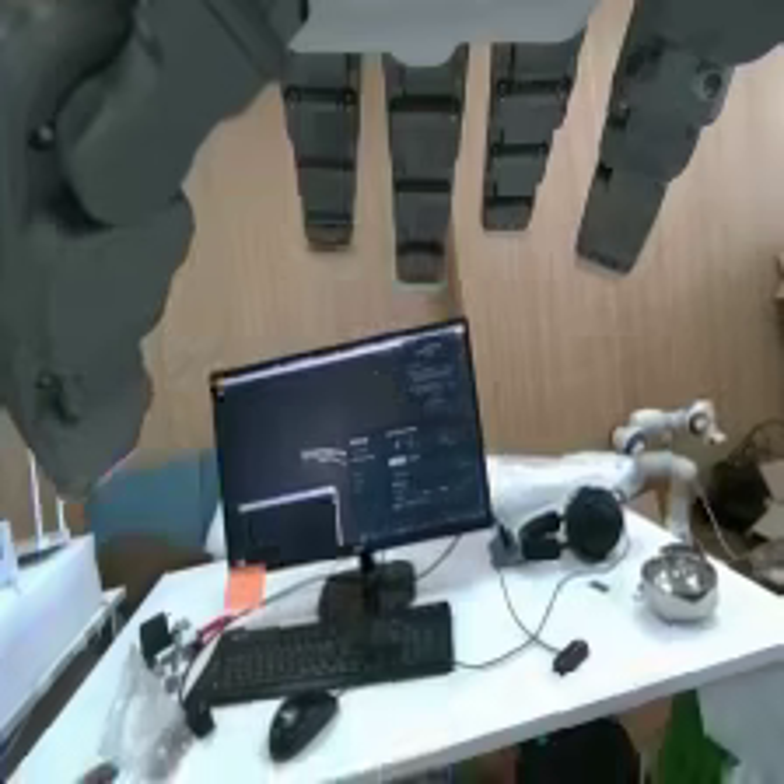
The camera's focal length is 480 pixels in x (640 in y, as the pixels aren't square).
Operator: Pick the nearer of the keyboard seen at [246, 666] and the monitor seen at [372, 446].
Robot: The keyboard
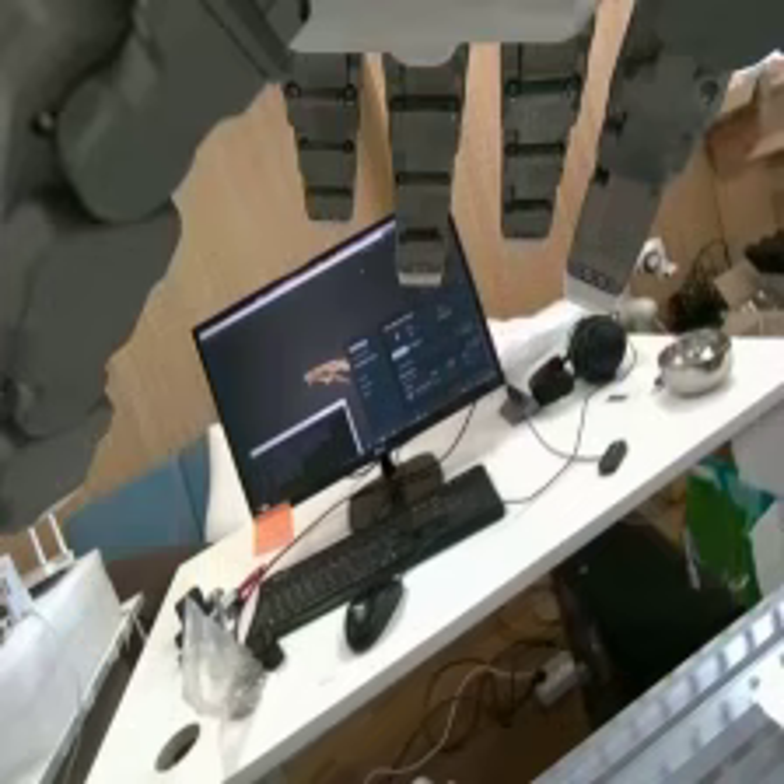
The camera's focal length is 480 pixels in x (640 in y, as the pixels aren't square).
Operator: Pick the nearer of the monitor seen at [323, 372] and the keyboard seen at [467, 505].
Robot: The keyboard
